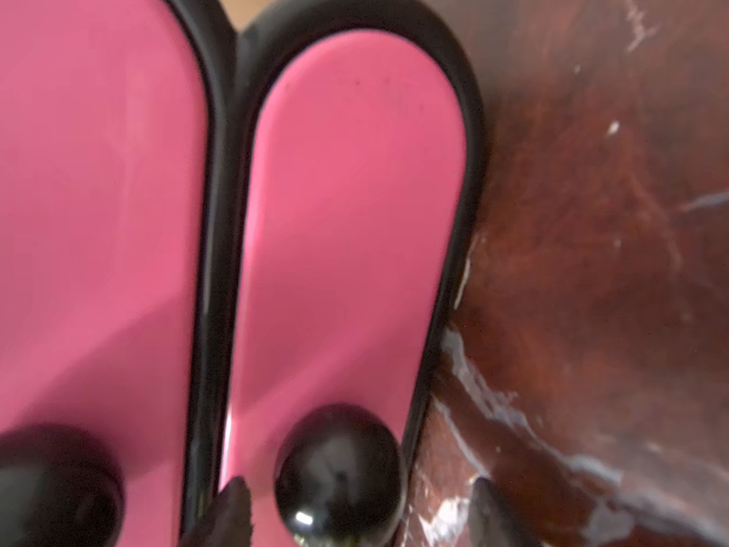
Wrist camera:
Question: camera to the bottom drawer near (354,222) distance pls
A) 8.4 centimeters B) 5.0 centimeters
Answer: A

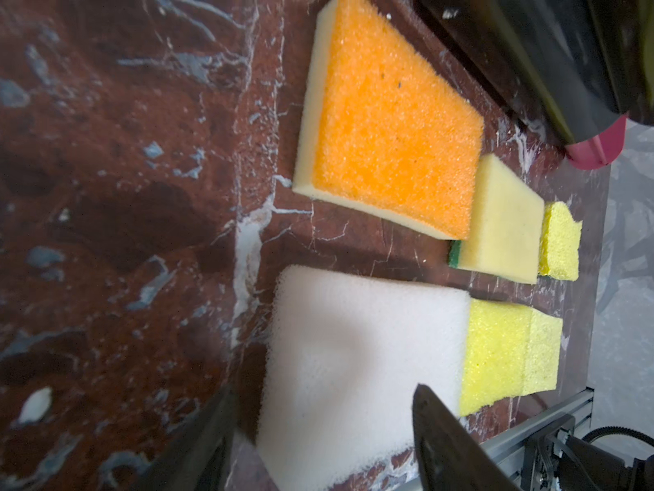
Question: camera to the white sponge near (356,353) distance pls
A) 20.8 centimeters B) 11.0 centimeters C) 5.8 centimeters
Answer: B

